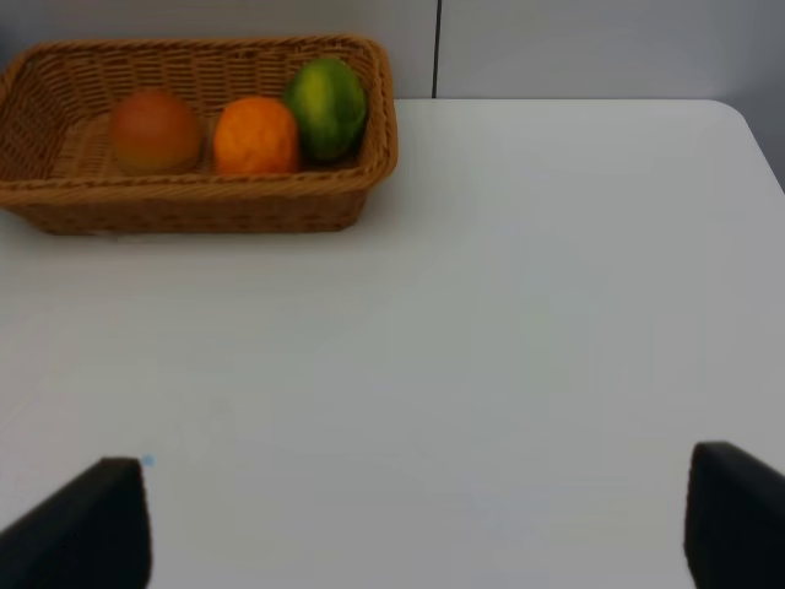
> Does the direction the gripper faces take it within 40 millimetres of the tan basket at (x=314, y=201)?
no
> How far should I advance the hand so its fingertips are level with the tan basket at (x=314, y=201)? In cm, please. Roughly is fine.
39
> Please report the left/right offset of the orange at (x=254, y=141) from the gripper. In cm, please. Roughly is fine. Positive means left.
9
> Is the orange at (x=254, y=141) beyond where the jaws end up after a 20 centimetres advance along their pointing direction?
yes
